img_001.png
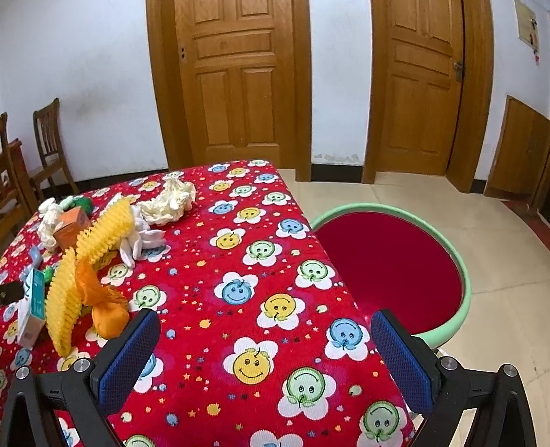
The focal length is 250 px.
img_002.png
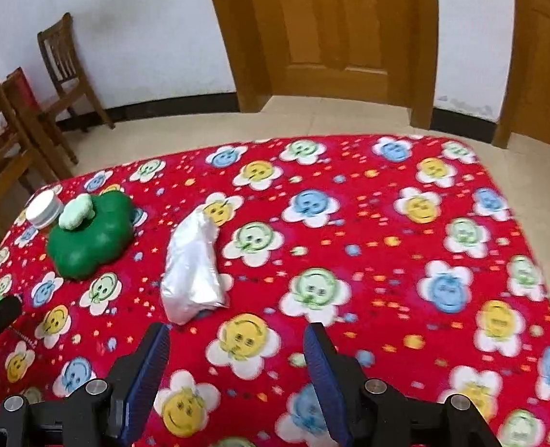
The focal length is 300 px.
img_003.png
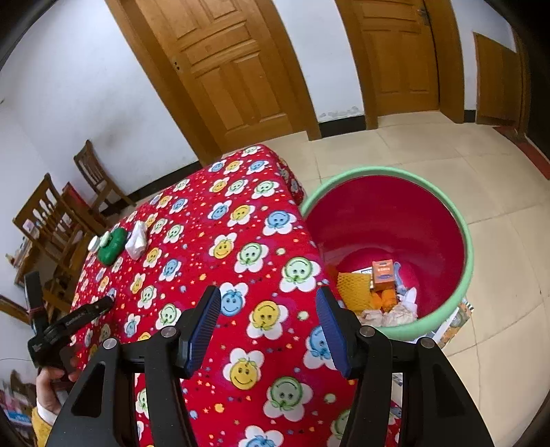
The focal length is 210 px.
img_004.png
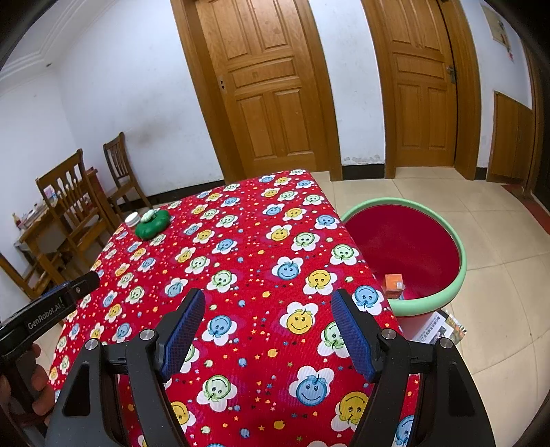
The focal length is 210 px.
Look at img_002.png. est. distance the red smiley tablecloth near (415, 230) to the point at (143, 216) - 0.223 m
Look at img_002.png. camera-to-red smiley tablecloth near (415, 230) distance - 0.200 m
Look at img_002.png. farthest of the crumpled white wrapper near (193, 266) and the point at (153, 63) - the point at (153, 63)
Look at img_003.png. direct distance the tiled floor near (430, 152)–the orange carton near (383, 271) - 1.157 m
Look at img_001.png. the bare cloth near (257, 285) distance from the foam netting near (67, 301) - 0.169 m
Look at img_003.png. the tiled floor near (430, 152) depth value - 0.978 m
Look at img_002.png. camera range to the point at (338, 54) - 1.328 m
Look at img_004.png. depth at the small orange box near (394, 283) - 0.424 m
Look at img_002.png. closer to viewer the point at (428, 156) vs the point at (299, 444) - the point at (299, 444)
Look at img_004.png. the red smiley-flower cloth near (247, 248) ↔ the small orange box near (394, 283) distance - 0.351 m
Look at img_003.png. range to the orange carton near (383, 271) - 0.369 m
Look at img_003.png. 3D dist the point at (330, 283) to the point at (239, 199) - 0.182 m
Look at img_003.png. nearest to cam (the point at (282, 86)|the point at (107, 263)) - the point at (107, 263)
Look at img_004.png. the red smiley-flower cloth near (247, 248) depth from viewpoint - 0.309 m
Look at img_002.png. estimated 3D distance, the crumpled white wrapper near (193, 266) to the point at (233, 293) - 0.031 m
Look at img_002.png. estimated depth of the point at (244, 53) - 1.313 m
